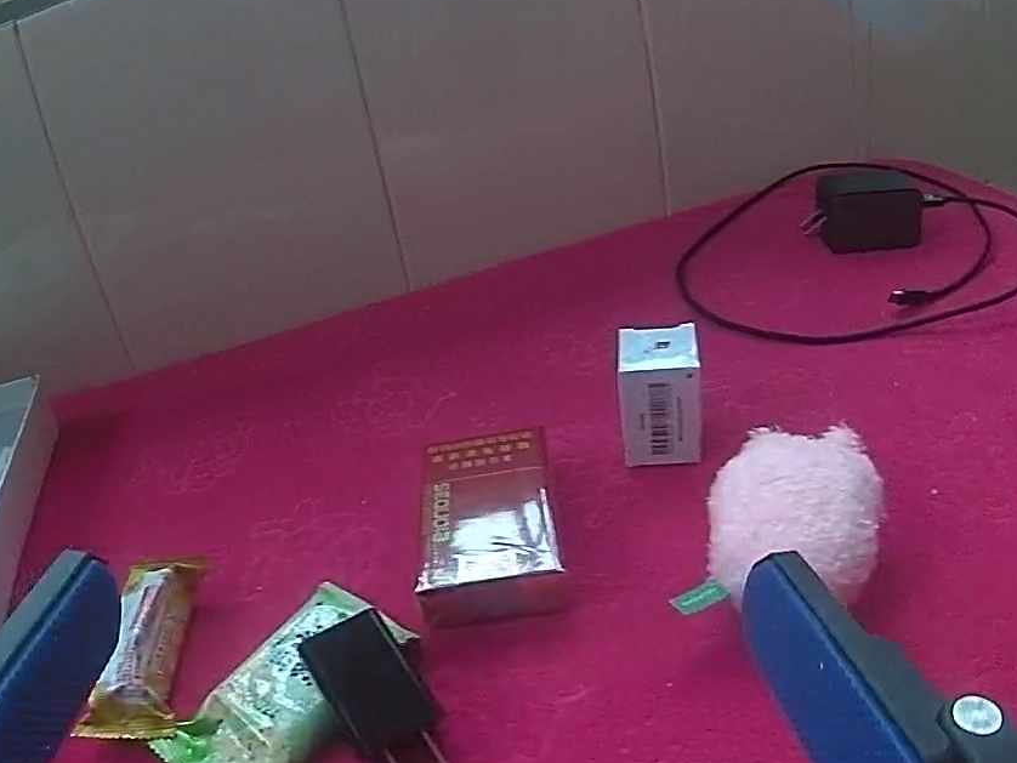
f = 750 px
If the picture loses rows of pixels from its bottom, does the black plug adapter outlast the pink plush?
Answer: no
So that the arms' paths don't cross, which object should the left-hand arm in the image handle, the black plug adapter or the snack bar?
Answer: the snack bar
Nudging the pink plush so it sits nearer the image's vertical centre line means moving it which way, left or right?
Answer: left
Which horizontal direction in the image must a gripper holding the pink plush go to deliver it to the green snack packet located at x=259, y=710, right or left?
Answer: left
Seen through the front of a slide of this image, which side holds the snack bar, right or left?
Answer: left
To drag the green snack packet located at x=259, y=710 away from the centre of the photo, which way should it be pulled, left or right?
Answer: left
